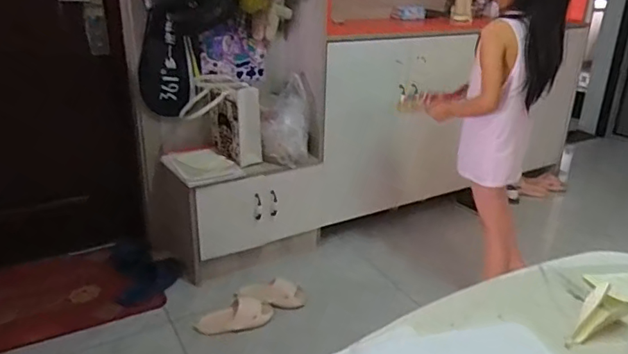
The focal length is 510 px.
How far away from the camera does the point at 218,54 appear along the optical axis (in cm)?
199.2

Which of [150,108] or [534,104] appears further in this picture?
[150,108]

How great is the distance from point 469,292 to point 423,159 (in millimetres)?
1804

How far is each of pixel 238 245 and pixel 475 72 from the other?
3.576 ft

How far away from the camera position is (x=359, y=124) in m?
2.139

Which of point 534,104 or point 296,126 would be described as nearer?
point 534,104

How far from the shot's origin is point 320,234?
2.262m

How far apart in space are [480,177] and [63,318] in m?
1.524

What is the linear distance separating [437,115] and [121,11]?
1.232 meters

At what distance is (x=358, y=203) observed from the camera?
235.0cm

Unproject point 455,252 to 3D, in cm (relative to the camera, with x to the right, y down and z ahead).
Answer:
(63.4, 33.8, 226.0)

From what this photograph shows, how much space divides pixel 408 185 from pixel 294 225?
66.2cm

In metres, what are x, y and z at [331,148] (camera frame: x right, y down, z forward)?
(0.073, -0.117, 2.109)

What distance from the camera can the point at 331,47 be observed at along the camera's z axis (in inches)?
76.41

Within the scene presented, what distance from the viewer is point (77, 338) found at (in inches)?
70.65

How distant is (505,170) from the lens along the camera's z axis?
5.223ft

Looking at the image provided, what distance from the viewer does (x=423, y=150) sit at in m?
2.403

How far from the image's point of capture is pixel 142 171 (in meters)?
2.111

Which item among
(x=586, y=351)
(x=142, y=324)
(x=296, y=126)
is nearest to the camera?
(x=586, y=351)

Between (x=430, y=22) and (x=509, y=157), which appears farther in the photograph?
(x=430, y=22)

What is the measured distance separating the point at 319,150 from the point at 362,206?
0.443 metres

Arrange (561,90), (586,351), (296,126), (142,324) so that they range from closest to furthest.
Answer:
1. (586,351)
2. (142,324)
3. (296,126)
4. (561,90)

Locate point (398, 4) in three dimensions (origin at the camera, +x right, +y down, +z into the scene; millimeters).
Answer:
(394, -806, 2343)
